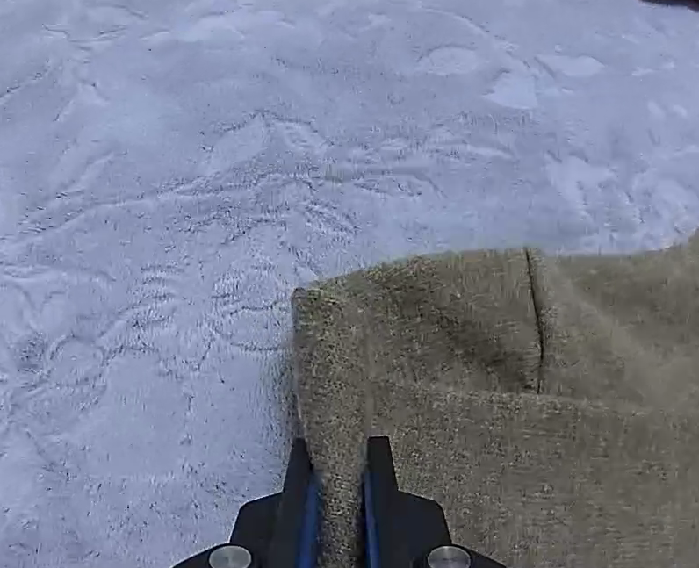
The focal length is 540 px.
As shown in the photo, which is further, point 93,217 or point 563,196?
point 563,196

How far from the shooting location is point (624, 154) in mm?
202

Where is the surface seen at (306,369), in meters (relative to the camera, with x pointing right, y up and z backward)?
(-0.010, -0.021, -0.132)

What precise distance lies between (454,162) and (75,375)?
0.140 meters

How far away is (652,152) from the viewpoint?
0.678 ft

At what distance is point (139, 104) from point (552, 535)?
7.72 inches

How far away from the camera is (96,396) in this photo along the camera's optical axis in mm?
130

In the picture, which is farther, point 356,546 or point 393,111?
point 393,111

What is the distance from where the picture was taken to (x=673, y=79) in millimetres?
245

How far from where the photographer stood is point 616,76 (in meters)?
0.233

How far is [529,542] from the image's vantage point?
120mm

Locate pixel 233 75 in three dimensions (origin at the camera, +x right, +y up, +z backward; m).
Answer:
(-0.045, 0.081, -0.196)

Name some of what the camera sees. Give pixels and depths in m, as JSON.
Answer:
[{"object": "lilac bedspread", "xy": [75, 242], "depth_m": 0.151}, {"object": "olive-brown knit sweater", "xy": [645, 488], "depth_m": 0.129}]

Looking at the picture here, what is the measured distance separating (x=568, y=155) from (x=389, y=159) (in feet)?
0.242

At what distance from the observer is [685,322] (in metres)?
0.158

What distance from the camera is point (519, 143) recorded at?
0.637 feet

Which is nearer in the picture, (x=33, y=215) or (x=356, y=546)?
(x=356, y=546)
